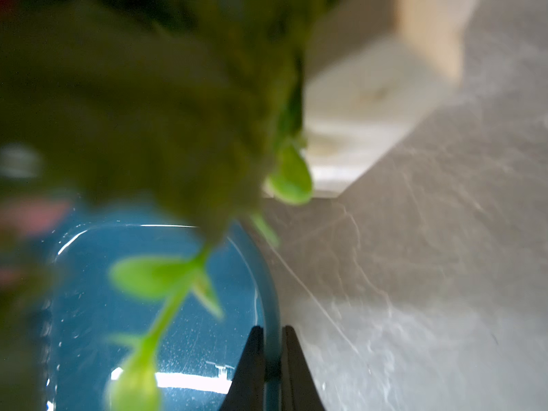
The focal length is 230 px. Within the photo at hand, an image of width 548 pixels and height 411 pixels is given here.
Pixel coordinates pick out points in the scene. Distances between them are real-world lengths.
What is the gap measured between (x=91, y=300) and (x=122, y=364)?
4.3 cm

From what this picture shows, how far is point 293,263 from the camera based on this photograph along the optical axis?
0.141 m

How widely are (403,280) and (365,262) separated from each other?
0.87 inches

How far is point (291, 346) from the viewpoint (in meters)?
0.081

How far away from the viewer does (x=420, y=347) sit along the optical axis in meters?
0.130

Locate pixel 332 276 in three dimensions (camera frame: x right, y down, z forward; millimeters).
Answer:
(35, 39, 138)

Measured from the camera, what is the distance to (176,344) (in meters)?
0.142

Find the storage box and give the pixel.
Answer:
(85,313)

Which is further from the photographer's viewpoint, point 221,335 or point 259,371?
point 221,335

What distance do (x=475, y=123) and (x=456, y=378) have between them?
13.1 centimetres

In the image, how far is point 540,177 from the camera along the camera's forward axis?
4.96 inches

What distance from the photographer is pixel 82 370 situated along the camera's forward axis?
5.82 inches

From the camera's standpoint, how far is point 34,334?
13.9cm

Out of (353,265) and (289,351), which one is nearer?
(289,351)

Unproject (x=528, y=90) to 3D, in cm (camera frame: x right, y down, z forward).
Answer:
(13.8, -5.8, 12.8)

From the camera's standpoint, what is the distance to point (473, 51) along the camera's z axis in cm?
13.3
